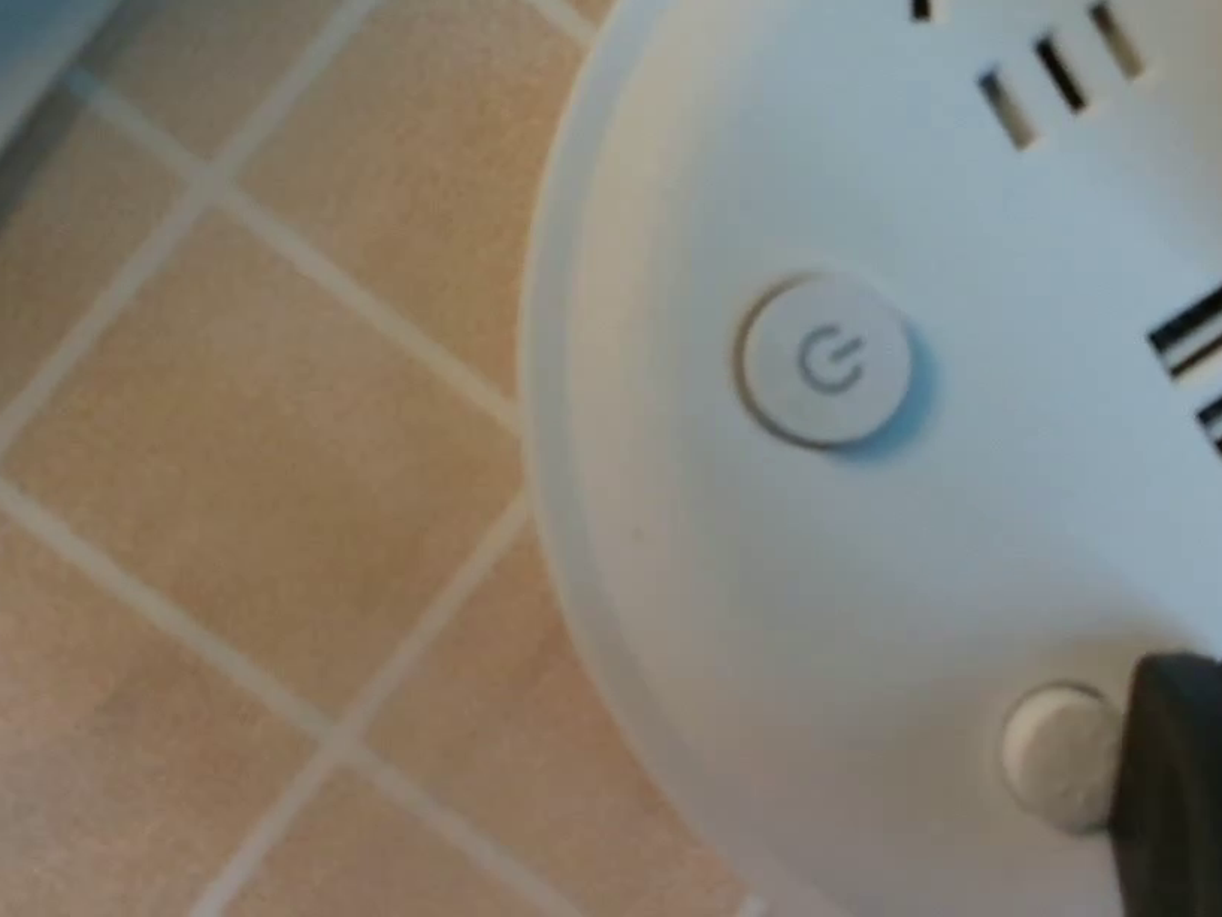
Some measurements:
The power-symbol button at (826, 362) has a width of 1.5 cm.
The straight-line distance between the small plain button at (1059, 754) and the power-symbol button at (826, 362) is 3.9 cm.
